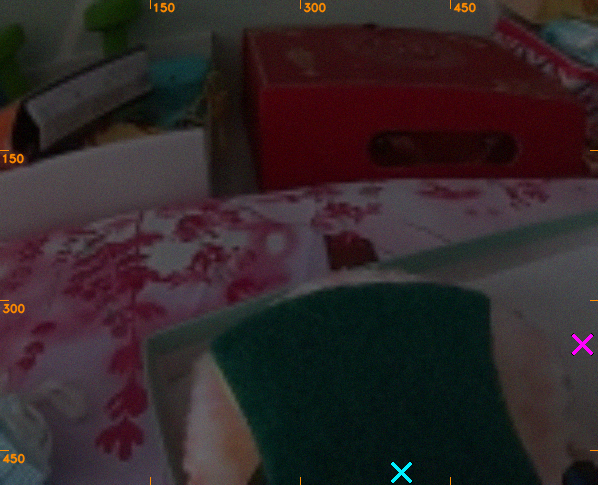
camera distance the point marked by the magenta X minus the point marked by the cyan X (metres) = 0.122
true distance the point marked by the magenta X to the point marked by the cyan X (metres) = 0.174
